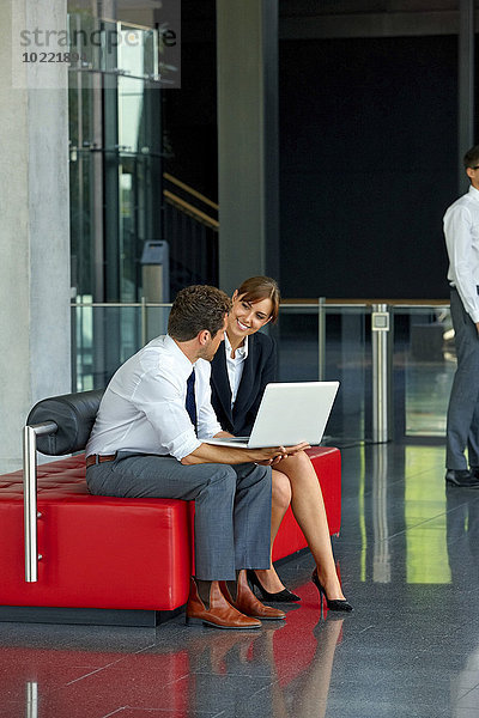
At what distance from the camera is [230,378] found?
8389 mm

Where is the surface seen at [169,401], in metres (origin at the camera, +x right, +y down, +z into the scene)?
(-0.24, 0.14, 6.97)

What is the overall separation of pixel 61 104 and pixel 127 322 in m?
5.26

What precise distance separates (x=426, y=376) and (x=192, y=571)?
8825 mm

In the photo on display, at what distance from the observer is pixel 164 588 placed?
6.92 m

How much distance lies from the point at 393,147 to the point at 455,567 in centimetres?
2897

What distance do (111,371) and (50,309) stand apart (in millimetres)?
6133

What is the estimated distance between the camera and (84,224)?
27.9 metres

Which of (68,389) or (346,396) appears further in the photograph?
(346,396)

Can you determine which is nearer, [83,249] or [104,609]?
[104,609]

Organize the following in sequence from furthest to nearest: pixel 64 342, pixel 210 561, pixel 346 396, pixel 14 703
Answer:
pixel 346 396, pixel 64 342, pixel 210 561, pixel 14 703

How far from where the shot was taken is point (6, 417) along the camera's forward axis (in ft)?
36.8

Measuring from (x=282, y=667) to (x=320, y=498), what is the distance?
4.25 feet

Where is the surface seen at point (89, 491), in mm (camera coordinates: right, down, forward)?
(-534, 470, 7345)

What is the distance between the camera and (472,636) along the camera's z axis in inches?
270

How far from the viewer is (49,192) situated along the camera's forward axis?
1136cm

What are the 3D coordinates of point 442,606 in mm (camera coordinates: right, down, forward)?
(738, 899, 7518)

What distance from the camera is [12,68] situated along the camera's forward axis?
11.0 metres

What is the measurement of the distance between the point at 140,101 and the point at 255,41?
1517 centimetres

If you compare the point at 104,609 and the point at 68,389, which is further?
the point at 68,389

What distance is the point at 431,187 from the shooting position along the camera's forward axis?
121 ft

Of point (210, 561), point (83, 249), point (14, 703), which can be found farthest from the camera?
point (83, 249)

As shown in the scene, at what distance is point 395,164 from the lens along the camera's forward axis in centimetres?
3727
